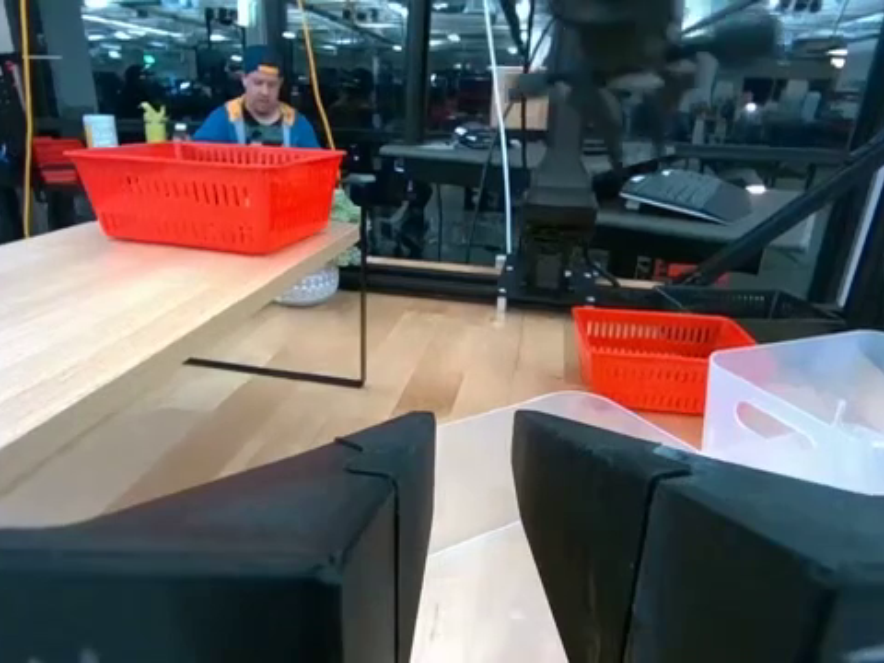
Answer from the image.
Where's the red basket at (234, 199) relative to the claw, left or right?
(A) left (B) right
A
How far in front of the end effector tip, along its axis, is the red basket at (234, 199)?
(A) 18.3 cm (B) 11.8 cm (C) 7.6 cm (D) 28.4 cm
D
